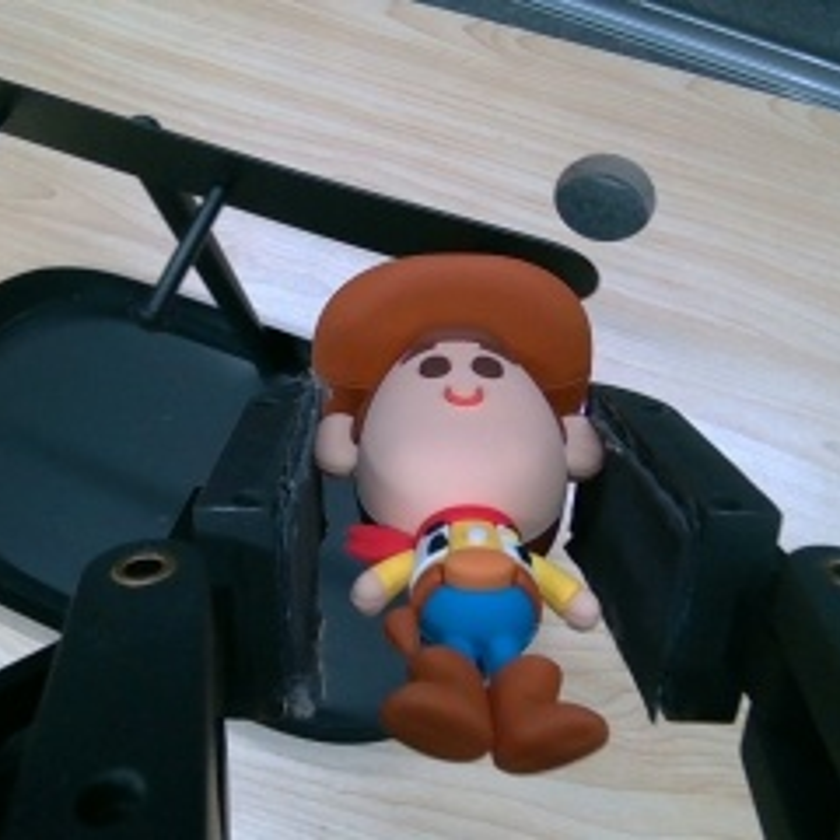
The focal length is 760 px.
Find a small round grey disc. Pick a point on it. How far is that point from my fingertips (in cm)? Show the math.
Where the fingertips would meet: pixel (450, 464), depth ≈ 11.2 cm
Small round grey disc: pixel (603, 197), depth ≈ 38.4 cm
Forward = object depth − fingertip depth = 38.4 − 11.2 = 27.2 cm
Right of the fingertips ≈ 9.9 cm
Down from the fingertips ≈ -11.8 cm
Distance = √(forward² + right² + down²) = √(27.2² + 9.9² + (-11.8)²) = 31.3 cm
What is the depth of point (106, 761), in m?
0.049
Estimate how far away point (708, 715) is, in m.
0.081
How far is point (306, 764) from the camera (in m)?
0.318
